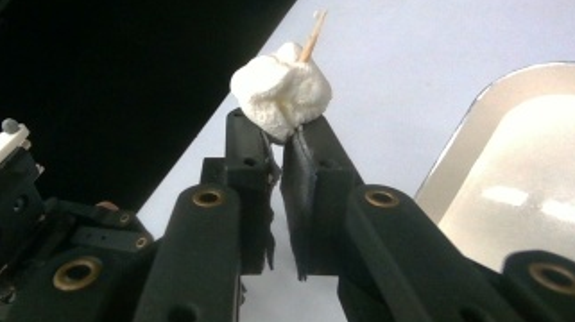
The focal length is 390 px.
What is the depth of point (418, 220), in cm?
6.5
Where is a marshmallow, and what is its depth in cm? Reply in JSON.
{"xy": [280, 88], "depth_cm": 9.6}
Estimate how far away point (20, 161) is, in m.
0.183
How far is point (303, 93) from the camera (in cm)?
9.9
